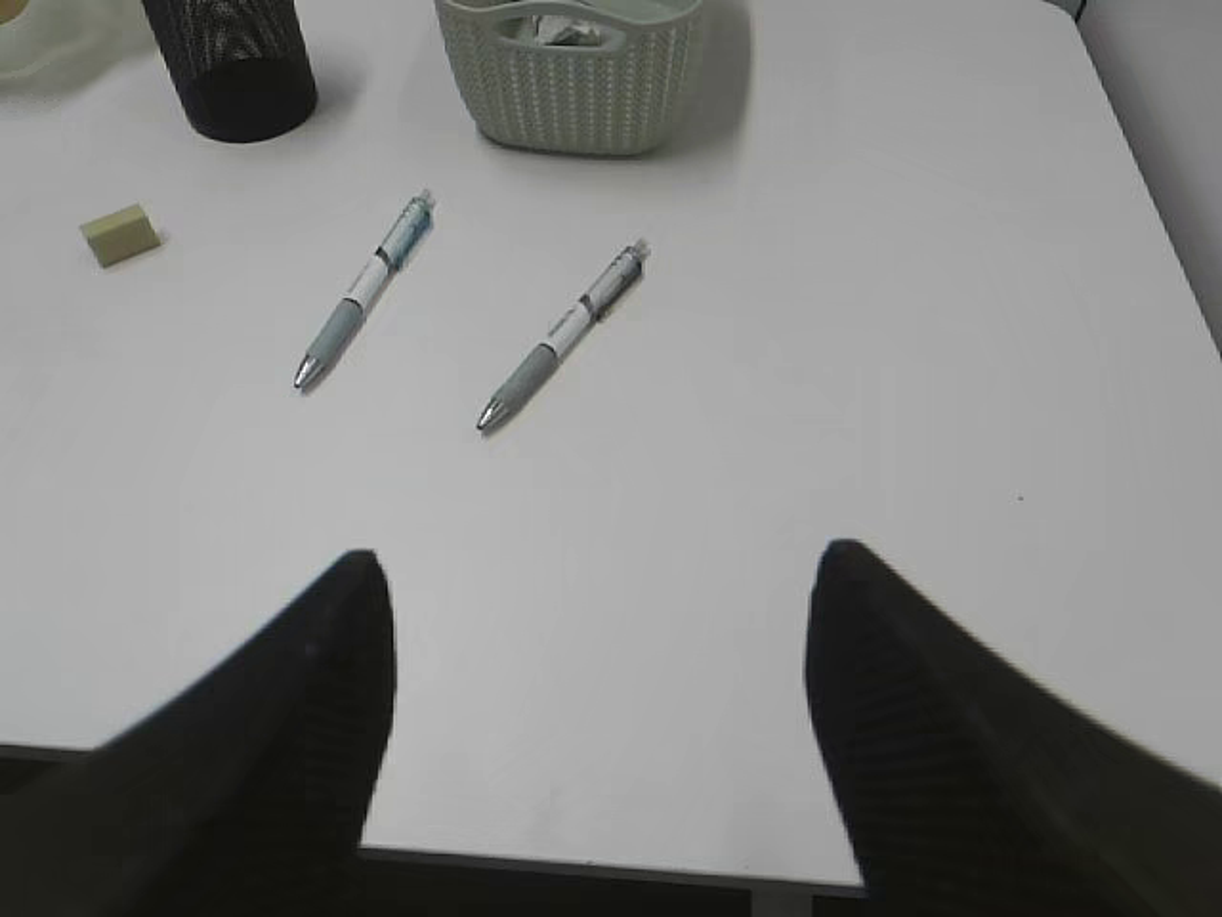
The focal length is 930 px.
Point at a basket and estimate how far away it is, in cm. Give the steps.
Location: (608, 100)
Endpoints: (455, 78), (697, 78)
Span in the image = 697 - 455 = 242 px
Actual span ≈ 13.4 cm
Distance from the camera = focal length · actual span / span in the image = 930 · 13.4 / 242 = 51.5 cm
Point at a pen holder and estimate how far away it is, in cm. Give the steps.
Location: (235, 52)
Endpoints: (173, 78), (302, 44)
Span in the image = √((302 - 173)² + (78 - 44)²) = 133 px
Actual span ≈ 7.4 cm
Distance from the camera = focal length · actual span / span in the image = 930 · 7.4 / 133 = 51.7 cm
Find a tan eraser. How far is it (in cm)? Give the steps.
Location: (117, 237)
Endpoints: (111, 214), (129, 256)
Span in the image = √((129 - 111)² + (256 - 214)²) = 46 px
Actual span ≈ 2.2 cm
Distance from the camera = focal length · actual span / span in the image = 930 · 2.2 / 46 = 44.5 cm
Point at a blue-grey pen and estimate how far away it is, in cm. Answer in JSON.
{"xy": [413, 220], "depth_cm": 50.3}
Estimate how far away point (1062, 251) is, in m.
0.504
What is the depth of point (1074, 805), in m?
0.067
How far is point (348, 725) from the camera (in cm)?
10.2
